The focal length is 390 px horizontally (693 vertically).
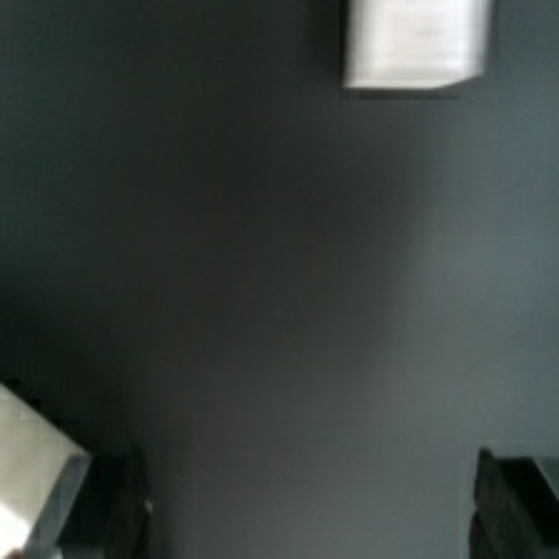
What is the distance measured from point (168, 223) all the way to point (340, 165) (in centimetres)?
6.5

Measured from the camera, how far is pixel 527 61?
13.9cm

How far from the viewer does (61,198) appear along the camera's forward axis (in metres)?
0.15

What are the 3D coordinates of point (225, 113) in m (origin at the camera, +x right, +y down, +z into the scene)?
(-0.021, -0.033, 0.142)

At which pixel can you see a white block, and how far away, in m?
[413,43], 0.108 m

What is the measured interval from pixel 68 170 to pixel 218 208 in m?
0.06

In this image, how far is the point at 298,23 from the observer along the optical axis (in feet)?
0.45

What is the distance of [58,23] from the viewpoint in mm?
139

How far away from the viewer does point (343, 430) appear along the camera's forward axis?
15.7 centimetres

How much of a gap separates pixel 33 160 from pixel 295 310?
0.10 m

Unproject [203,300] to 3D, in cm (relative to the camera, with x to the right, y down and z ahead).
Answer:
(-3.1, 0.5, 15.0)

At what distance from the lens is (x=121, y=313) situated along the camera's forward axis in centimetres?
15.1

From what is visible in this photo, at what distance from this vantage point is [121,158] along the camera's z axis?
144mm

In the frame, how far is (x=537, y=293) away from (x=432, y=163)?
50 millimetres

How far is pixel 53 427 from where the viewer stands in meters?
0.15
